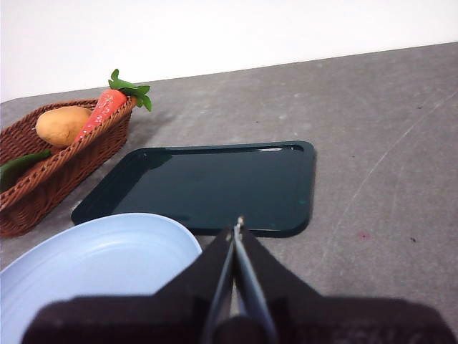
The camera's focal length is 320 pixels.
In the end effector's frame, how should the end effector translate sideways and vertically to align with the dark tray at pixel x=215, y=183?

left: 21 mm, down: 76 mm

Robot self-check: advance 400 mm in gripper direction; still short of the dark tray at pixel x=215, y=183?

no

